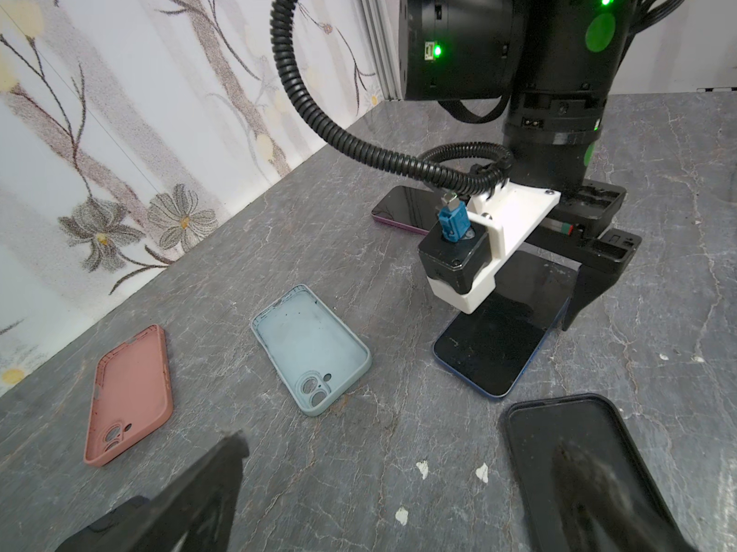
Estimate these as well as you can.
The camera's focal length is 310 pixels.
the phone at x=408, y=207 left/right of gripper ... right
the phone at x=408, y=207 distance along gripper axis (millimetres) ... 356
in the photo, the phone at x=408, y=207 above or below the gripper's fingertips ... above
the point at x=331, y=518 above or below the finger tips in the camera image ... below
